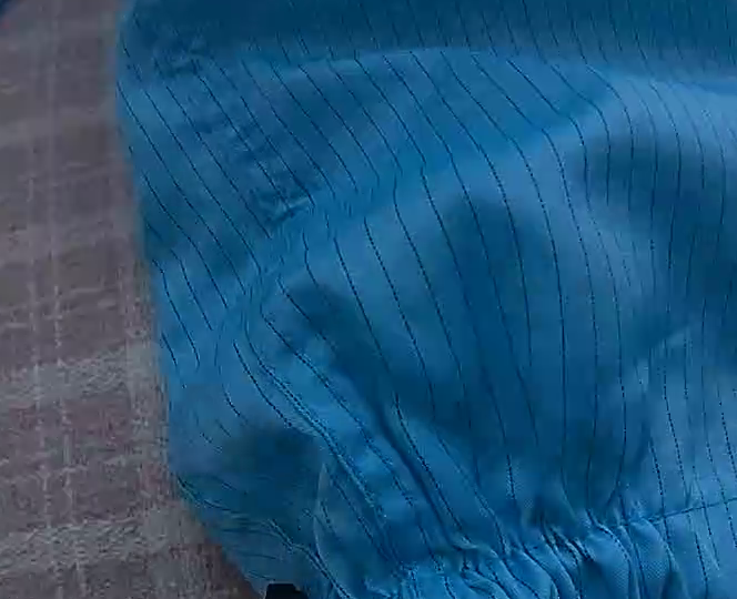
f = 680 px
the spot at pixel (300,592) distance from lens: 10.9 centimeters
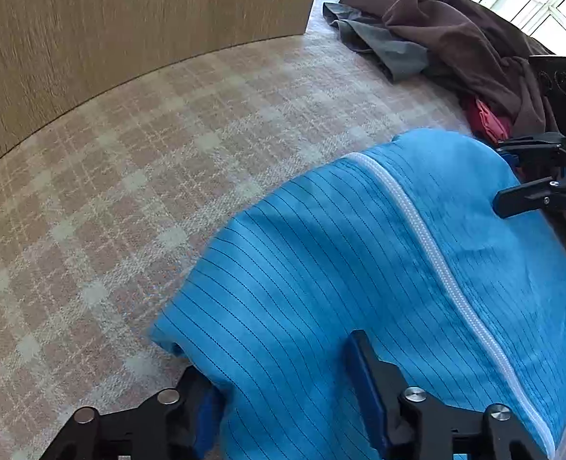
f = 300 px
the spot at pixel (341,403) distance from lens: 10.4 centimeters
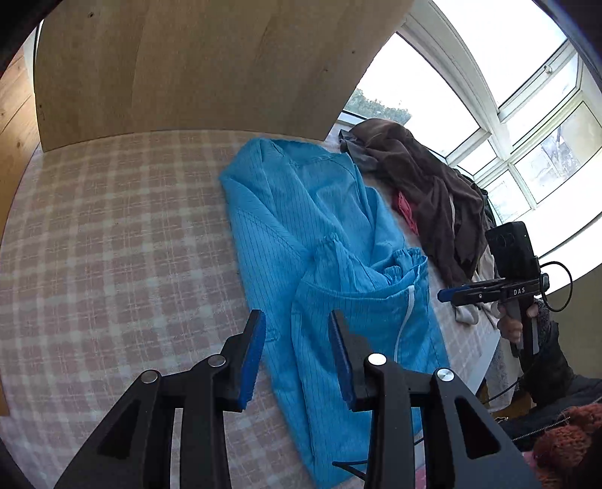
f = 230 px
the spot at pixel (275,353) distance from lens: 21.1 centimeters
